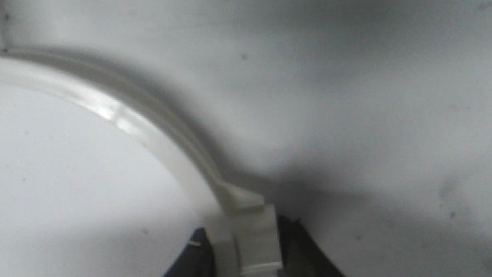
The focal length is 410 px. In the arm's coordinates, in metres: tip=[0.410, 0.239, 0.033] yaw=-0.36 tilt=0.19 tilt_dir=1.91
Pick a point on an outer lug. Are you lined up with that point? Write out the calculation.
Outer lug: pixel (254, 236)
Going straight down, the gripper lands at: (253, 259)
Offset right in the picture ≈ 0.000 m
Offset up in the picture ≈ 0.008 m
Picture right, in the arm's axes = (cos(yaw), sin(yaw)) = (cos(-0.36), sin(-0.36)) = (0.936, -0.352)
Picture up, in the arm's axes = (-sin(yaw), cos(yaw)) = (0.352, 0.936)
Move = offset right * picture right + offset up * picture up = 0.000 * (0.936, -0.352) + 0.008 * (0.352, 0.936) = (0.003, 0.007) m
Goal = tip + move = (0.410, 0.239) + (0.003, 0.007) = (0.413, 0.246) m
Distance to move = sqrt(0.003^2 + 0.007^2) = 0.008 m
Lined up (within 0.02 m)? 0.008 < 0.02, so yes
